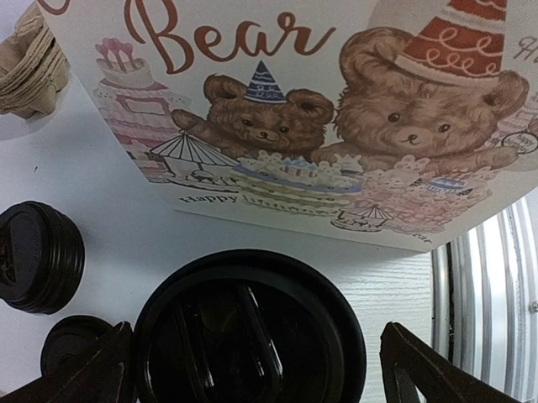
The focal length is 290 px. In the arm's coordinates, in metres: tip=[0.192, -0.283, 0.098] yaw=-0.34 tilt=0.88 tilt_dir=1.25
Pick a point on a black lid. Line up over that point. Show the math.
Black lid: pixel (255, 342)
Going straight down, the gripper lands at: (260, 344)
Offset right in the picture ≈ -0.002 m
Offset up in the picture ≈ 0.002 m
Picture right, in the arm's axes = (cos(yaw), sin(yaw)) = (cos(-0.34), sin(-0.34)) = (0.943, -0.333)
Picture up, in the arm's axes = (-sin(yaw), cos(yaw)) = (0.333, 0.943)
Move = offset right · picture right + offset up · picture up = -0.002 · (0.943, -0.333) + 0.002 · (0.333, 0.943) = (-0.001, 0.003) m
New position = tip + move = (0.192, -0.283) + (-0.001, 0.003) = (0.191, -0.280) m
Distance to move = √((-0.001)² + 0.003²) = 0.003 m
Lined up before moving (within 0.02 m)? 0.003 < 0.02, so yes
